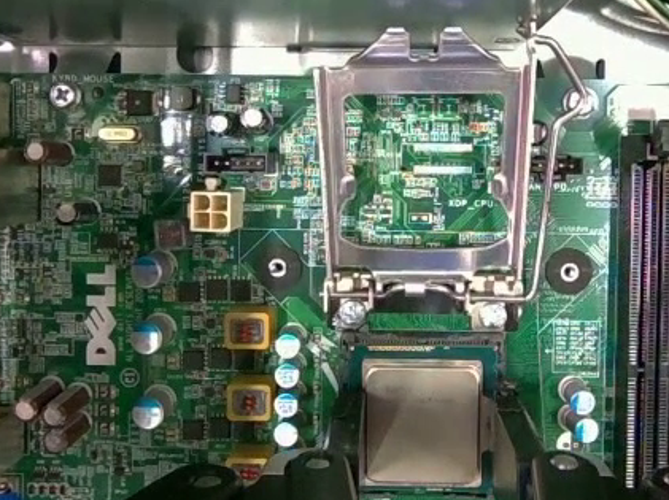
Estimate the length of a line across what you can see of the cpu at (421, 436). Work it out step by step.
True size: about 3.0 cm
Opposite edges: (421, 362), (421, 484)
Size in pixels = 484 - 362 = 122 px
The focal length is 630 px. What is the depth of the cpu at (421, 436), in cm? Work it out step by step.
Depth = focal length * true size / size in pixels = 630 * 3.0 / 122 = 15.5 cm
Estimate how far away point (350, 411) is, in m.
0.14
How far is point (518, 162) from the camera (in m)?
0.14
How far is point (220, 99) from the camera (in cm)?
16.2
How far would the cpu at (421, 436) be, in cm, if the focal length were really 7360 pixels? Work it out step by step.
Depth = focal length * true size / size in pixels = 7360 * 3.0 / 122 = 181.0 cm
